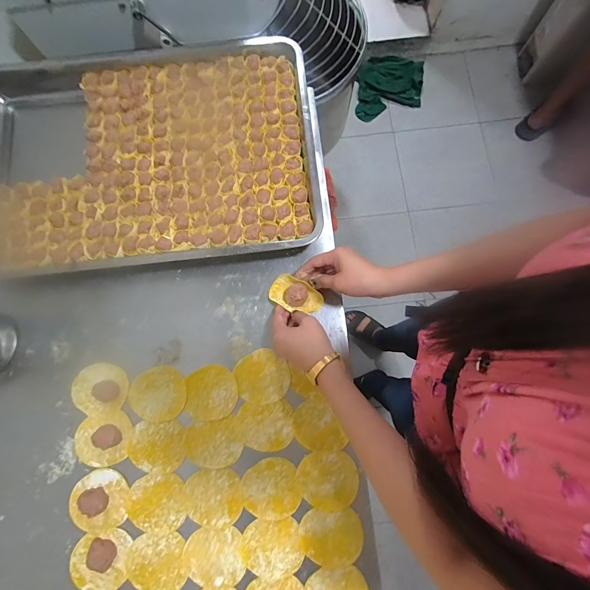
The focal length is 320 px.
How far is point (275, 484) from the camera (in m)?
0.453
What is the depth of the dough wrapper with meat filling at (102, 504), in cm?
44.9
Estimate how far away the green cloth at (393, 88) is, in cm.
150.4
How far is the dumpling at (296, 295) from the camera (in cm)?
49.5
